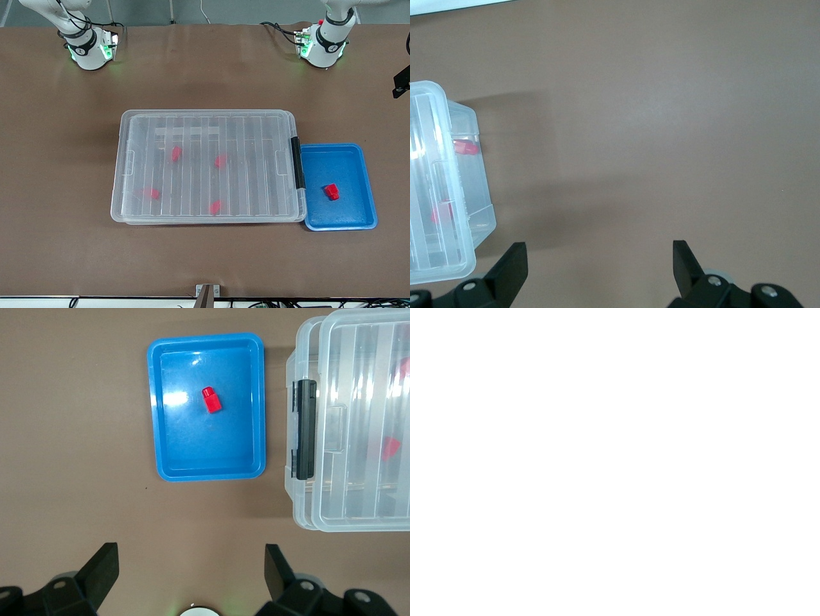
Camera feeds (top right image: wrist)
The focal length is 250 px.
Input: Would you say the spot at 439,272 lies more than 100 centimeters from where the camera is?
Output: No.
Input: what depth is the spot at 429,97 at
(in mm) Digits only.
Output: 474
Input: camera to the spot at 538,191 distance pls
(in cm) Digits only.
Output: 66.7
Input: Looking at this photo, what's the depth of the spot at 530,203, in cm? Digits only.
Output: 67.0
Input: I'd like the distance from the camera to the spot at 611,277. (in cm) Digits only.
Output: 67.5
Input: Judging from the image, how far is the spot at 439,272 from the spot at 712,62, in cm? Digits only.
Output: 76.4
